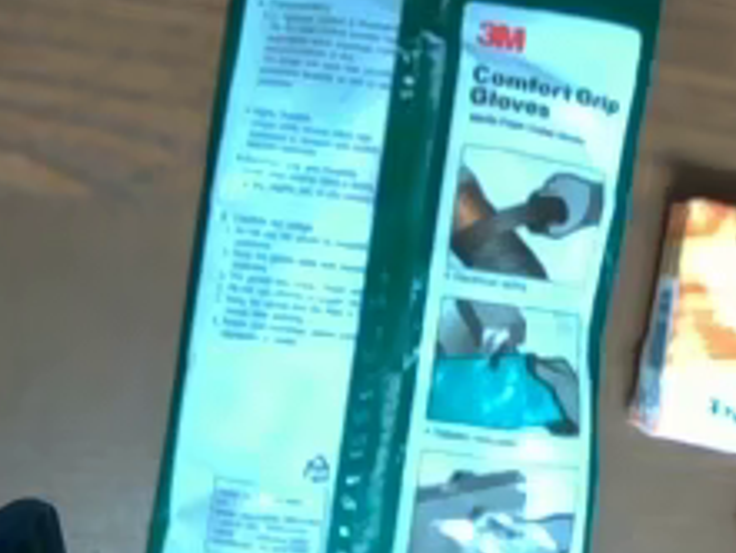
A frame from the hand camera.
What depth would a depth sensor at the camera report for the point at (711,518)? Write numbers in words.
Thirty-six centimetres.
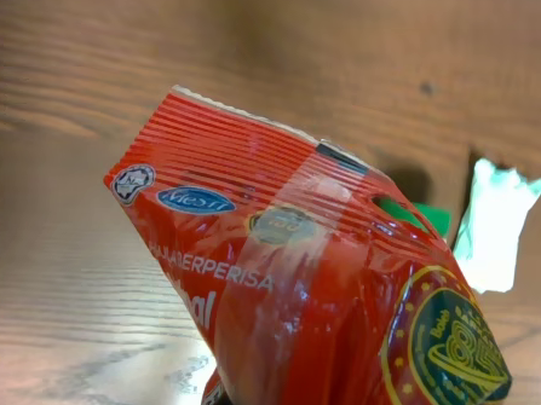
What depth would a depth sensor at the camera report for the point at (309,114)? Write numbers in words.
Thirty-seven centimetres.
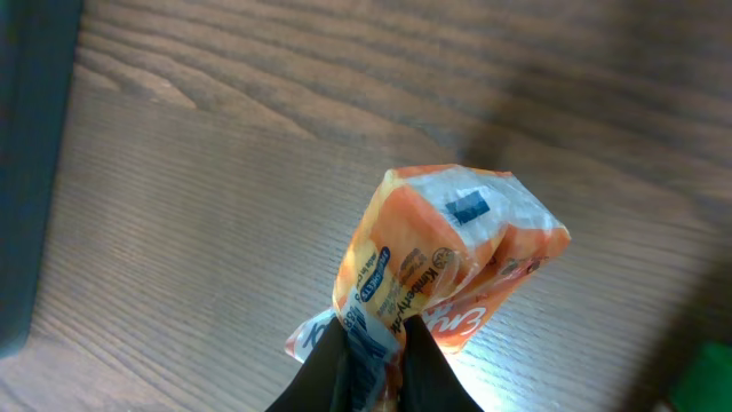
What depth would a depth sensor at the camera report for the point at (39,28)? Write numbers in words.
Twenty-one centimetres.
